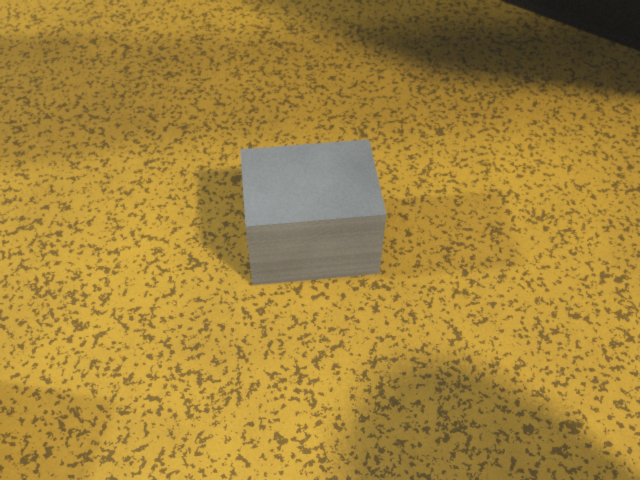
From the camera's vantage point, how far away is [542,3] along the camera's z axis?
347 mm

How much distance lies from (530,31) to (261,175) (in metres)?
0.177

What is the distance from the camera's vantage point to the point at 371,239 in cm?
24.1

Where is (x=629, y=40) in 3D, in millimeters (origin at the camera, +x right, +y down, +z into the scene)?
(143, -92, 336)

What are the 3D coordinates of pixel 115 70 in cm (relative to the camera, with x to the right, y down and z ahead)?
(-9.2, -7.6, 32.8)

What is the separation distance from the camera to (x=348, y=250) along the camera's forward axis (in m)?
0.245

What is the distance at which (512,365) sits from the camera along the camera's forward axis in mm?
235

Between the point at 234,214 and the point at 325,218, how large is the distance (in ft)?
0.180

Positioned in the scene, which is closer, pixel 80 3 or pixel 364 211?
pixel 364 211

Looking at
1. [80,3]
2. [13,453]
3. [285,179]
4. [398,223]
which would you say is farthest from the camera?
[80,3]

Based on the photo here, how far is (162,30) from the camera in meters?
0.347

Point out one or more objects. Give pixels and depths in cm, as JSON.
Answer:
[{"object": "block", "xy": [312, 211], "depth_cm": 23.3}]

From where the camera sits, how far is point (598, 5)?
0.321 meters

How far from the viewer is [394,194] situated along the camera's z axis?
0.281m

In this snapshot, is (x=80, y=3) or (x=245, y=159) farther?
(x=80, y=3)

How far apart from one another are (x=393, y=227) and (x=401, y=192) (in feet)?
0.060

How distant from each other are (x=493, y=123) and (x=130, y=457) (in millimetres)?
195

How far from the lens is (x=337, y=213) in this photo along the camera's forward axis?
9.15 inches
